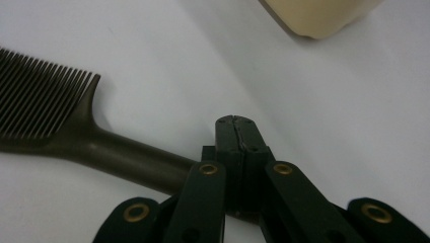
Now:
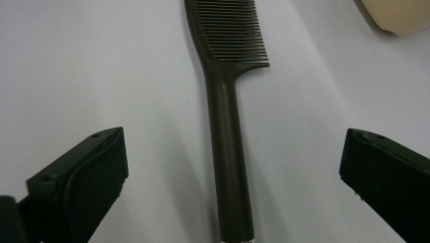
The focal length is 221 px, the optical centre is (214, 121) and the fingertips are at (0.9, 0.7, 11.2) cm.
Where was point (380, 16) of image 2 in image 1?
[291, 21]
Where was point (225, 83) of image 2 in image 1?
[90, 140]
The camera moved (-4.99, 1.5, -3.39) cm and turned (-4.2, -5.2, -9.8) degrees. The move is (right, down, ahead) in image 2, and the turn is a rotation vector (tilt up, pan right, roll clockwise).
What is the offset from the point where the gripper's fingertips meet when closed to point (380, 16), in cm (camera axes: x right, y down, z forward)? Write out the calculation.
Match in image 1: (291, 21)
Lens distortion: small
With the camera's turn undone = (291, 21) rotated by (4.2, 5.2, 9.8) degrees = (336, 14)
Shift in x = 336 − 380 = -44 px
Pixels from centre = 336 − 214 = 122 px
Depth = (focal length × move right − pixels from centre × move ahead) ÷ shift = (221 × (-4.99) − 122 × (-3.39)) ÷ (-44) = (-1102.79 − (-413.58)) ÷ (-44) = -689.21 ÷ (-44) = 15.7 cm
Right of the camera = (x − centre x) × depth ÷ focal length = (380 − 214) × 15.7 ÷ 221 = 11.8 cm
Down from the camera = (y − centre y) × depth ÷ focal length = (16 − 121) × 15.7 ÷ 221 = -7.5 cm
Offset = (right, down, depth) − fingertips = (11.8, -7.5, 15.7) − (0.9, 0.7, 11.2) = (10.9, -8.2, 4.5) cm
Would the fingertips close on that exact spot? no
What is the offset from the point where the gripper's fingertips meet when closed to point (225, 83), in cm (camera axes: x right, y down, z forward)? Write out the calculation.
Match in image 1: (90, 140)
Lens distortion: small
With the camera's turn undone = (90, 140) rotated by (4.2, 5.2, 9.8) degrees = (115, 105)
Shift in x = 115 − 225 = -110 px
Pixels from centre = 115 − 214 = -99 px
Depth = (focal length × move right − pixels from centre × move ahead) ÷ shift = (221 × (-4.99) − (-99) × (-3.39)) ÷ (-110) = (-1102.79 − 335.61) ÷ (-110) = -1438.4 ÷ (-110) = 13.1 cm
Right of the camera = (x − centre x) × depth ÷ focal length = (225 − 214) × 13.1 ÷ 221 = 0.7 cm
Down from the camera = (y − centre y) × depth ÷ focal length = (83 − 121) × 13.1 ÷ 221 = -2.3 cm
Offset = (right, down, depth) − fingertips = (0.7, -2.3, 13.1) − (0.9, 0.7, 11.2) = (-0.2, -3.0, 1.9) cm
Would the fingertips close on that exact spot? no
